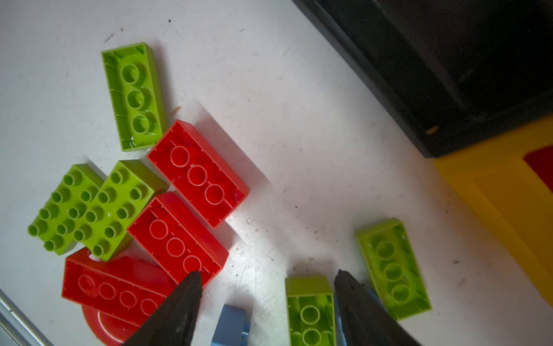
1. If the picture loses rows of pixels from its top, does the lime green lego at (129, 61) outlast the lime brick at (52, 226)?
No.
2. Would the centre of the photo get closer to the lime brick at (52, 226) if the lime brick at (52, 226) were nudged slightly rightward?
Yes.
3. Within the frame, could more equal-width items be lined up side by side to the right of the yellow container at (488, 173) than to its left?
No.
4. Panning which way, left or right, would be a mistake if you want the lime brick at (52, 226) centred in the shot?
Right.
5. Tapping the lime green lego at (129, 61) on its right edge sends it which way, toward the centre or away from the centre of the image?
Away from the centre.
